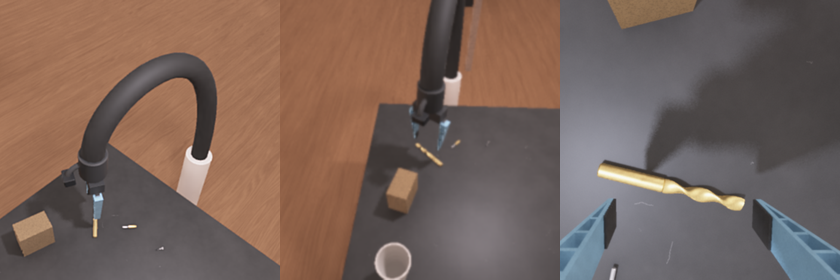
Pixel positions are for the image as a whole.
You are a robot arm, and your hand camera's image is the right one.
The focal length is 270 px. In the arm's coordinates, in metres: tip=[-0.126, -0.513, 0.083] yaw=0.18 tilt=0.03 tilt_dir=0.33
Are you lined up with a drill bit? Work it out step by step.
Drill bit: pixel (666, 186)
Going straight down, the gripper lands at: (677, 184)
Gap right in the image: about -0.010 m
Gap up in the image: about -0.002 m
Image right, in the arm's axes = (cos(yaw), sin(yaw)) = (cos(0.18), sin(0.18)) = (0.984, 0.179)
Image up, in the arm's axes = (-sin(yaw), cos(yaw)) = (-0.179, 0.984)
Move = gap right * image right + gap up * image up = -0.010 * (0.984, 0.179) + (-0.002) * (-0.179, 0.984) = (-0.009, -0.004) m
Goal = tip + move = (-0.126, -0.513) + (-0.009, -0.004) = (-0.135, -0.517) m
Distance to move = sqrt((-0.009)^2 + (-0.004)^2) = 0.010 m
Lined up (within 0.02 m)? 0.010 < 0.02, so yes
